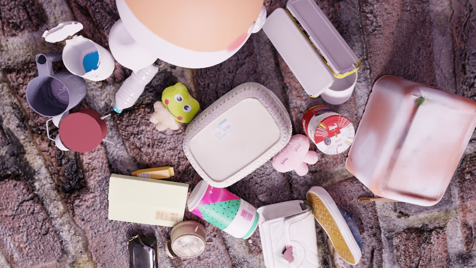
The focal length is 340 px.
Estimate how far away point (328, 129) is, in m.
0.728
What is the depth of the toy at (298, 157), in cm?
82.6
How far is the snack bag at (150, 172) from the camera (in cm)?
82.7
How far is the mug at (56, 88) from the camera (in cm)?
71.0
